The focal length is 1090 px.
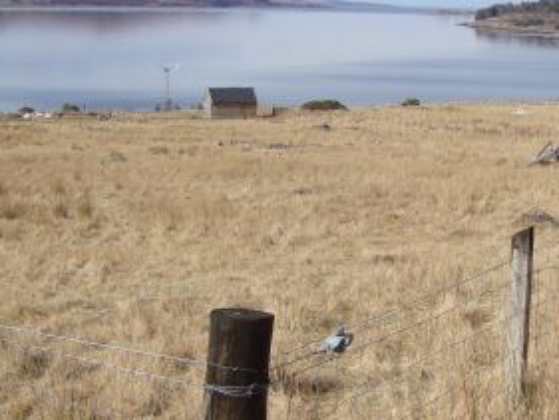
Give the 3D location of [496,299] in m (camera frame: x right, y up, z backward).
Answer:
(2.48, -1.02, -12.34)

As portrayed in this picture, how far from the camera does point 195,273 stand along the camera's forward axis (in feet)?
53.8

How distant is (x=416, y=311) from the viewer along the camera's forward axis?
12252 mm

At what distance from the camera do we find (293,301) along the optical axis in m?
13.4

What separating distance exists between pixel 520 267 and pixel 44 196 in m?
22.9

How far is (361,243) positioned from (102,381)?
1070cm

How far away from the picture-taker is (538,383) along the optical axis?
5613 millimetres

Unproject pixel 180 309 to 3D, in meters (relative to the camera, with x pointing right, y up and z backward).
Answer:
(-1.20, -1.21, -13.33)

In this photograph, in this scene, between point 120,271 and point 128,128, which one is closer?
point 120,271

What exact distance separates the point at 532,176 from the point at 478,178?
1.60m

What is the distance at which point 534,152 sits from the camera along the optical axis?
40961mm

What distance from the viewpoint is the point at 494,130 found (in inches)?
2130

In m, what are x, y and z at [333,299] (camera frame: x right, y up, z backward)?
(0.68, -1.12, -13.60)

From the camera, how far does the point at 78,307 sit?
13934mm

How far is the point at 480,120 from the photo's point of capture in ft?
202

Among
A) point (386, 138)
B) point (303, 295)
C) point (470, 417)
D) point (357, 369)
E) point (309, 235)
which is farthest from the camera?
point (386, 138)

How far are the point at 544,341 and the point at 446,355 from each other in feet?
8.42

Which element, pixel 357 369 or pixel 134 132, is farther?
pixel 134 132

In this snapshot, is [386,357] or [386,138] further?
[386,138]

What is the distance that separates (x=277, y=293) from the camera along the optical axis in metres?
14.2

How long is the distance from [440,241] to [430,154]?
21271 millimetres

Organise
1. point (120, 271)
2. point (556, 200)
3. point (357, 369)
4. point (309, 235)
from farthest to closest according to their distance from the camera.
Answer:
1. point (556, 200)
2. point (309, 235)
3. point (120, 271)
4. point (357, 369)

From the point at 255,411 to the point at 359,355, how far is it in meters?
7.12
